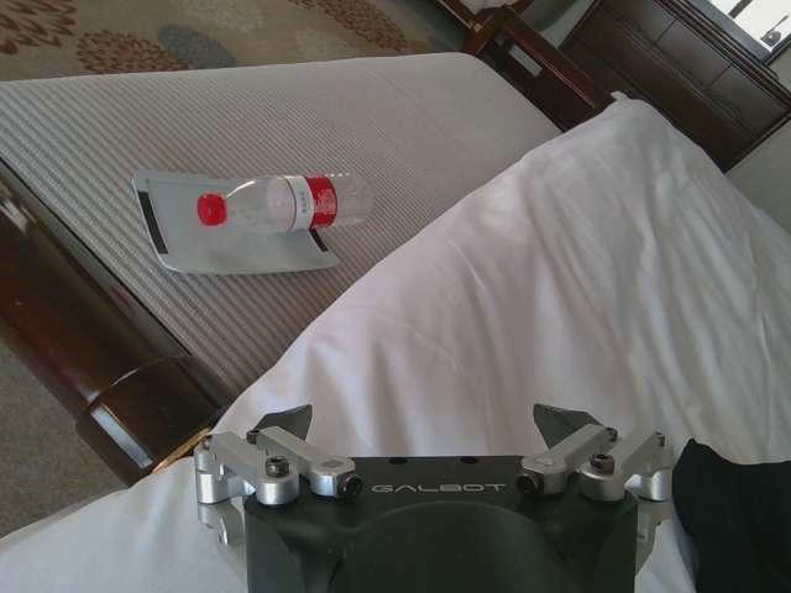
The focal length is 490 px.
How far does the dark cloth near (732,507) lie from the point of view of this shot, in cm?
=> approx. 34.3 centimetres
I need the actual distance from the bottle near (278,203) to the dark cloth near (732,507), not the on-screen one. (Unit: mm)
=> approx. 486 millimetres
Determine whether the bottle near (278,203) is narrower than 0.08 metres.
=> yes
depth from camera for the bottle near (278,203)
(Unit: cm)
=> approx. 53.4 centimetres
